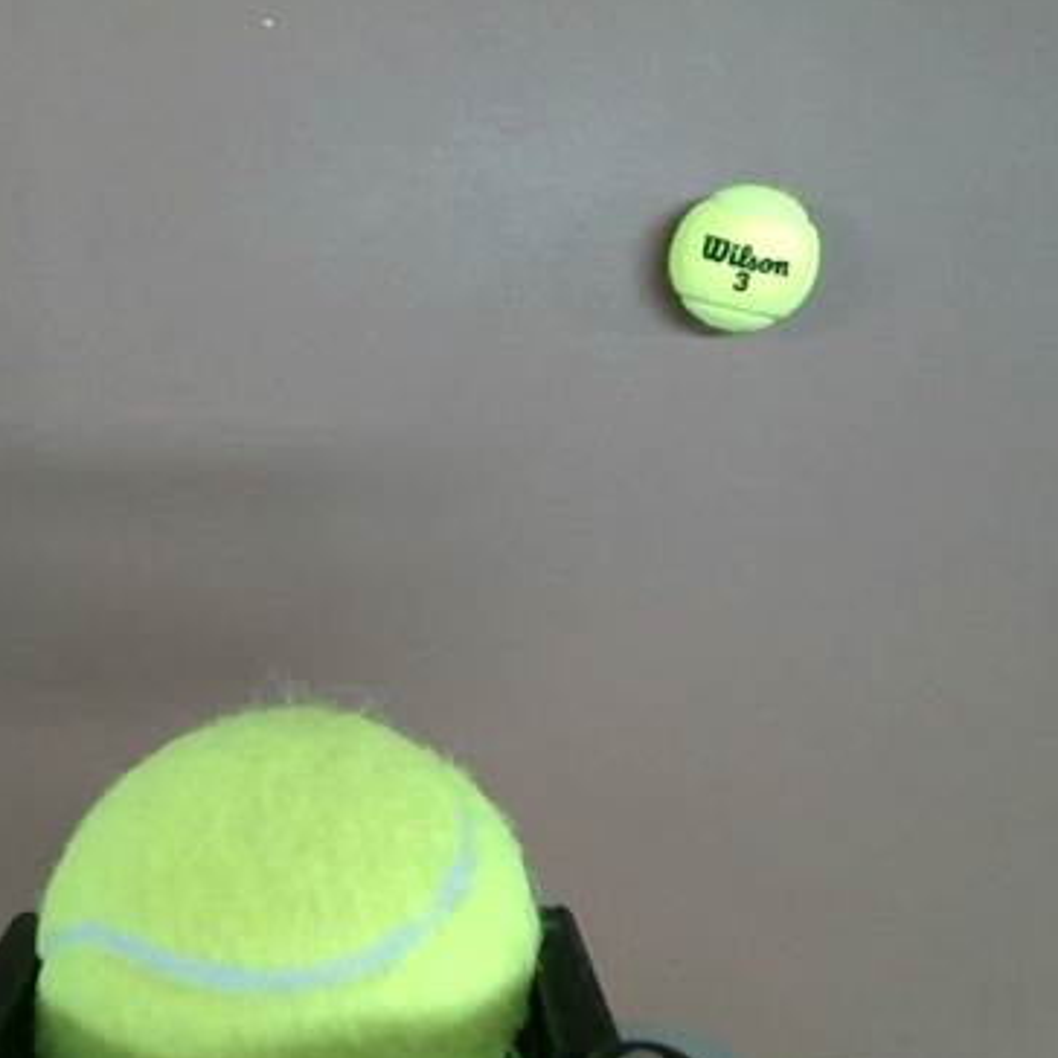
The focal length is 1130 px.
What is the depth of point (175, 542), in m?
0.603
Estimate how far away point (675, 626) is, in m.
0.614
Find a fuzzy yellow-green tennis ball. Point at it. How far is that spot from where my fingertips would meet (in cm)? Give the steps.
Where the fingertips would meet: at (292, 954), depth ~ 16.4 cm
Fuzzy yellow-green tennis ball: at (292, 919), depth ~ 12.0 cm
Forward = object depth - fingertip depth = 12.0 - 16.4 = -4.4 cm
Right of the fingertips ~ 0.3 cm
Down from the fingertips ~ -2.0 cm
Straight-line distance = sqrt(forward**2 + right**2 + down**2) = sqrt((-4.4)**2 + 0.3**2 + (-2.0)**2) = 4.8 cm
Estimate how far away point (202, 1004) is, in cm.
11.7
